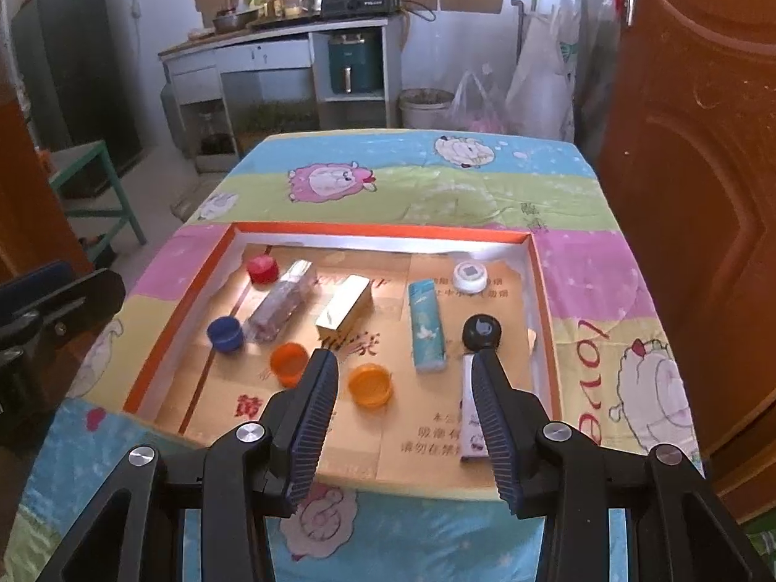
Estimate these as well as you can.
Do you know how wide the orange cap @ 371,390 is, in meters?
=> 0.029 m
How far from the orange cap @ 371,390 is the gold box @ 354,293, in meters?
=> 0.083 m
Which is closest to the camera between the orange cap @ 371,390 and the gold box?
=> the orange cap
